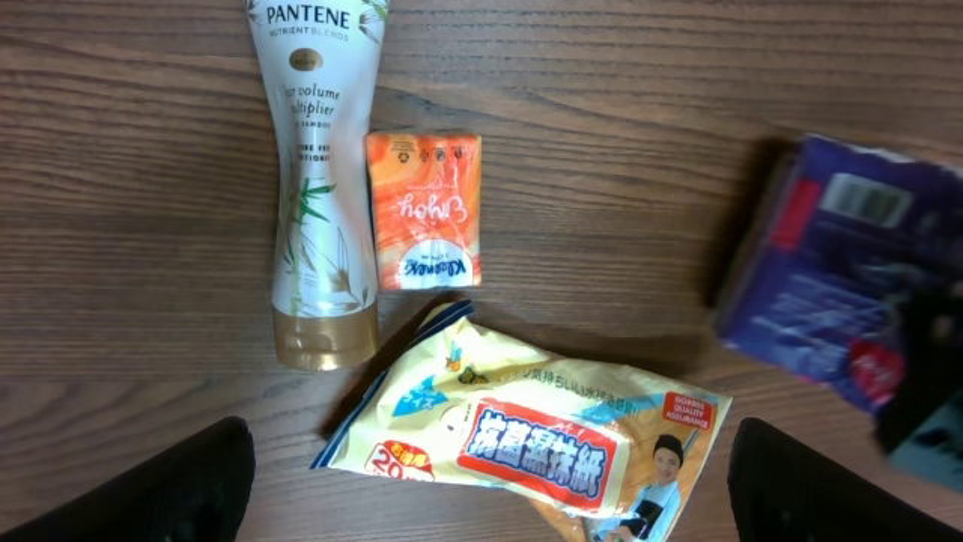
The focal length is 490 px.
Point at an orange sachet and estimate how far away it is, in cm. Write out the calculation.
Location: (423, 166)
Edge pixels: (424, 134), (424, 288)
Apparent size = 288 - 134 = 154 px
True size ≈ 7.3 cm
Distance = focal length · true size / apparent size = 490 · 7.3 / 154 = 23.2 cm
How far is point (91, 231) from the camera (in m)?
0.23
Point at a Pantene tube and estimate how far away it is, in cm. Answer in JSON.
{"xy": [316, 36], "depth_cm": 17.7}
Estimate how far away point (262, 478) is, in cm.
29.4
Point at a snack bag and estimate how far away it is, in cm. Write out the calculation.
Location: (489, 413)
Edge pixels: (376, 381), (703, 461)
Apparent size = √((703 - 376)² + (461 - 381)²) = 337 px
True size ≈ 19.5 cm
Distance = focal length · true size / apparent size = 490 · 19.5 / 337 = 28.4 cm
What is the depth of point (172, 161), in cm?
22.3
